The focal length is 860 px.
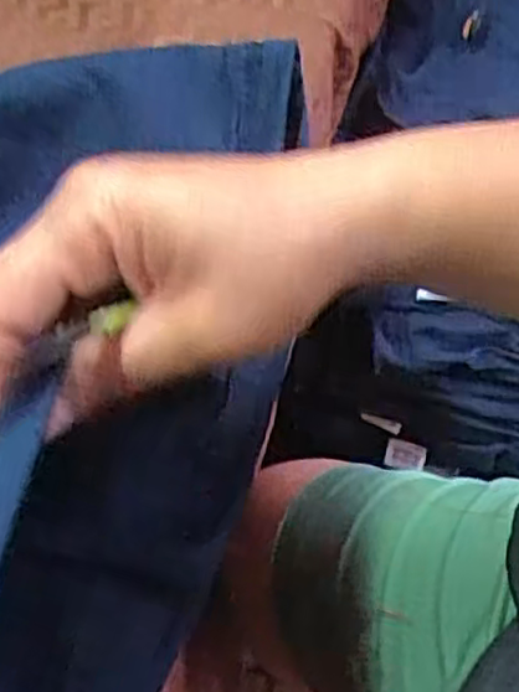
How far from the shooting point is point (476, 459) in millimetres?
666

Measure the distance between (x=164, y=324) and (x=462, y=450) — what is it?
479 millimetres

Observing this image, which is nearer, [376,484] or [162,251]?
[162,251]

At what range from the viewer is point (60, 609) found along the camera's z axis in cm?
28.4

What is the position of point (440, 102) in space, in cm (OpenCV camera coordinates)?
(15.7, -21.1, 74.6)

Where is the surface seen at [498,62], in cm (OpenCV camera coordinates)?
(22.4, -26.5, 79.9)

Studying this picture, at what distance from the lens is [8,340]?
0.757ft

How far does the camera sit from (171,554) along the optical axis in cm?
30.0

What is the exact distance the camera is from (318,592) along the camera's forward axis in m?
0.50

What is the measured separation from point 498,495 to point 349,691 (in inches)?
5.45

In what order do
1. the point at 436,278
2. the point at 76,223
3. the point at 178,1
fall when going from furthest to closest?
the point at 178,1 > the point at 436,278 > the point at 76,223

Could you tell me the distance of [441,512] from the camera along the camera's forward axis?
18.34 inches

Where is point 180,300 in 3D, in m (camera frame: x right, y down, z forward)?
(-0.020, -0.012, 0.232)

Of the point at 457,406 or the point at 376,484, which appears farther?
the point at 457,406

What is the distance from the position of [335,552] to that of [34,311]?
12.63 inches

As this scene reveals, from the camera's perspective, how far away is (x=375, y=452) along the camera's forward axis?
0.70 metres

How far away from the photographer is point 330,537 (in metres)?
0.51

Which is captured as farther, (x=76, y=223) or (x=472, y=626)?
(x=472, y=626)

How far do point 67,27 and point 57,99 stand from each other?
0.473 ft

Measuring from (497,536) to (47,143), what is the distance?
293 millimetres

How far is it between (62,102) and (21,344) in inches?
7.27

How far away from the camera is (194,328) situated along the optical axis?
0.770 ft

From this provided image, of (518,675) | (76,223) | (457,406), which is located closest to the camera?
(76,223)
